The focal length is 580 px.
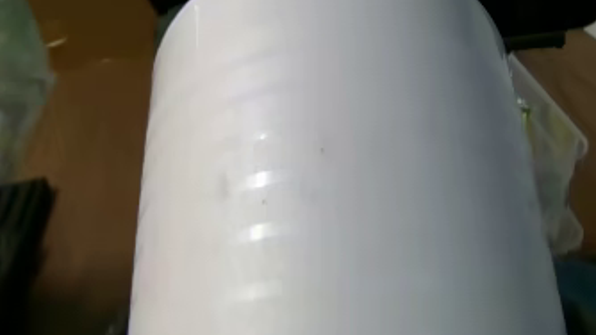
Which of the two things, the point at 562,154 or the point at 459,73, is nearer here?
the point at 459,73

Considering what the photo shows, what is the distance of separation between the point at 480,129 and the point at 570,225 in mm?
463

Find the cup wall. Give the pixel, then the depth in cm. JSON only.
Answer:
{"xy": [339, 212], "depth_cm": 7.2}

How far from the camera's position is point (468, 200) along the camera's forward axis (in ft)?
0.249

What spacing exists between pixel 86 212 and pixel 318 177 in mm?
610

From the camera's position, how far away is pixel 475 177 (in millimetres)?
78

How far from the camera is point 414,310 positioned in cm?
6.7

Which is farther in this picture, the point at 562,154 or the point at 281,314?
the point at 562,154

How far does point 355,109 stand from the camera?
0.078 m

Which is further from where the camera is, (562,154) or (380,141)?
(562,154)

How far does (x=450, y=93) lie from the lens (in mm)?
83

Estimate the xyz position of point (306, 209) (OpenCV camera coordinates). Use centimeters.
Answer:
(0.1, 0.5, 7.2)

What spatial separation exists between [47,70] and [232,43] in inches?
38.90

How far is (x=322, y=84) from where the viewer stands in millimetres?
80

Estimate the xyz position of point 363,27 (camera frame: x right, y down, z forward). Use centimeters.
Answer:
(1.0, -2.1, 8.5)

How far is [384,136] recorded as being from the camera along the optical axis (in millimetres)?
77

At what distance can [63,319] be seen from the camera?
1.708ft

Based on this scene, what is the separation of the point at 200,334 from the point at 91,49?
3.154ft
